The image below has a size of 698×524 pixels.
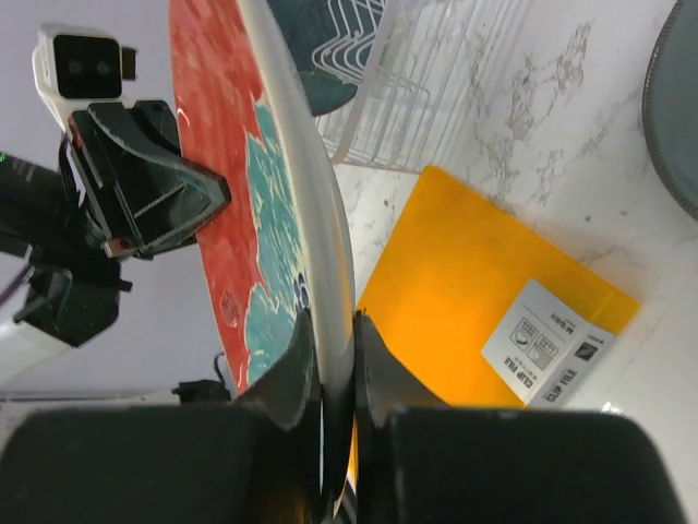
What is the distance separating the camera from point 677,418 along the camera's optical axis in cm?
23.1

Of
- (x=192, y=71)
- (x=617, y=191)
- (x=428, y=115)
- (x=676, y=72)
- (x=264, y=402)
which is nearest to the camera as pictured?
(x=264, y=402)

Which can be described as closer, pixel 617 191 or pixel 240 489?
pixel 240 489

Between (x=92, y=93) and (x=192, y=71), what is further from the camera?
(x=92, y=93)

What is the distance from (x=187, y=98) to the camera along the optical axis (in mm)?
225

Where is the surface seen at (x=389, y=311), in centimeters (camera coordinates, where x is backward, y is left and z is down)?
(-45.0, -4.5, 5.1)

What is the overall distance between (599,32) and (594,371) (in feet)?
0.778

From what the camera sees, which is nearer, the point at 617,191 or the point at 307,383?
the point at 307,383

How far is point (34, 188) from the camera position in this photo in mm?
308

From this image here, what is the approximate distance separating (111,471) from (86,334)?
1.335ft

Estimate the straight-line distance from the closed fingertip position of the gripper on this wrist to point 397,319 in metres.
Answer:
0.296

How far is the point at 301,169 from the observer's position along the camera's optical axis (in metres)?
0.098

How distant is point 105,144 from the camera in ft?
0.877

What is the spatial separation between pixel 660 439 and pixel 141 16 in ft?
2.398

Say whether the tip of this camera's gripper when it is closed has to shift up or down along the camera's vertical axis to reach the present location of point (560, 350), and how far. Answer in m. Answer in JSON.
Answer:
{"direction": "down", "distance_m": 0.035}

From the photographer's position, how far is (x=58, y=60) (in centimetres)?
26.8

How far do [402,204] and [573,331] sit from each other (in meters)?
0.236

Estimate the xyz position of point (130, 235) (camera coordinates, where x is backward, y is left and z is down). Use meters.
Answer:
(-0.276, 0.141, -0.018)

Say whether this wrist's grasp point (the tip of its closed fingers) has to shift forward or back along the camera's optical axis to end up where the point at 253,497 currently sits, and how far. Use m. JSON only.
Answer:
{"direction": "back", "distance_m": 0.112}

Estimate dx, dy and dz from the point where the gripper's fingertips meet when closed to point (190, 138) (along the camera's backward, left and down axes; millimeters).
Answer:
(-90, 86, -91)

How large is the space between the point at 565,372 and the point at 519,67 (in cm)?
25.0

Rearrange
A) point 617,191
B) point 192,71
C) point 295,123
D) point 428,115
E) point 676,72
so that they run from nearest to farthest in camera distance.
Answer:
point 295,123
point 192,71
point 676,72
point 617,191
point 428,115

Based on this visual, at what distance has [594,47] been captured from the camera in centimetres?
30.2

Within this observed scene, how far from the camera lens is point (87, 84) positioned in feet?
0.936

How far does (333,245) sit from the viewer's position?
10.1 cm

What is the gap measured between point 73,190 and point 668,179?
397mm

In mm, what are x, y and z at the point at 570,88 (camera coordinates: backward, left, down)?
(-314, -166, -129)
